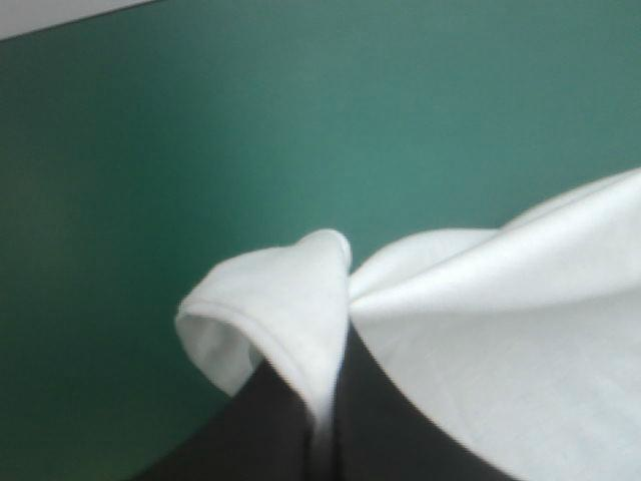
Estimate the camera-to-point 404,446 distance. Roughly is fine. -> Around 7 centimeters
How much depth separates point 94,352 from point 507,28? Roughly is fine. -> Around 5 centimeters
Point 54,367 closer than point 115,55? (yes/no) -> Yes
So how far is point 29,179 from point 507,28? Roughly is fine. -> Around 29 centimeters
